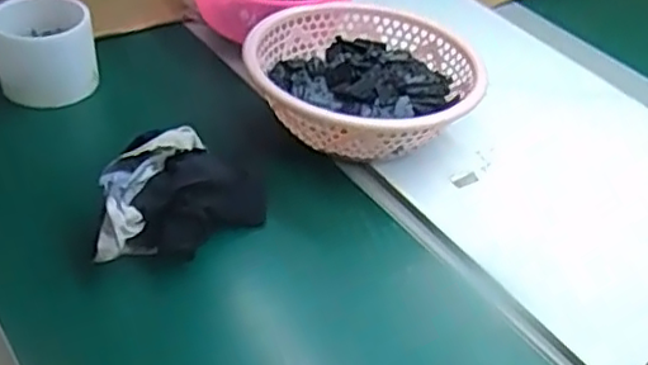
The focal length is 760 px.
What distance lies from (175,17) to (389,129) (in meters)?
0.345

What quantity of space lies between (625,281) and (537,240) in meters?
0.094

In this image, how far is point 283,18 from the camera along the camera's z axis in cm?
69.0

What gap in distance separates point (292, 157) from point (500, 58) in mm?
242

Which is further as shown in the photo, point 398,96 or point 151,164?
point 398,96

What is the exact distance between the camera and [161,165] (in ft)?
1.896

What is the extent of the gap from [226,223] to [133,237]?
6.7 cm

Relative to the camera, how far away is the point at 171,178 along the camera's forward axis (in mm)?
574

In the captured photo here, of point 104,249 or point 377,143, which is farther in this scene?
point 377,143

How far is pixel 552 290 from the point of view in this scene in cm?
64.6

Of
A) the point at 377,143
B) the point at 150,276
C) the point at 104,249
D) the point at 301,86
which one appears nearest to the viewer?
the point at 104,249

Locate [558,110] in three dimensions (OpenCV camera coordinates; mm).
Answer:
(228, -70, 736)

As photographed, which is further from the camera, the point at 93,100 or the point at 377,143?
the point at 93,100

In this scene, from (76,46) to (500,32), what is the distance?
42.8 cm

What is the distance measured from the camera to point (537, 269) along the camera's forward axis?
2.141 ft

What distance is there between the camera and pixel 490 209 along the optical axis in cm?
65.2

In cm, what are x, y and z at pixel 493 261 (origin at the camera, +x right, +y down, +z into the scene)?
(14.5, 6.7, 64.2)

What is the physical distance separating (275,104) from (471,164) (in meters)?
0.176

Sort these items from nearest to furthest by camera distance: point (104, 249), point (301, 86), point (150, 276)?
1. point (104, 249)
2. point (301, 86)
3. point (150, 276)

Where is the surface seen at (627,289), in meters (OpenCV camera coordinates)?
(0.272, 0.096, 0.675)

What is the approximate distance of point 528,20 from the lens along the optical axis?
2.805 ft

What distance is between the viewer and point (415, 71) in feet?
2.285

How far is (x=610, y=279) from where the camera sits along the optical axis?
0.674 m
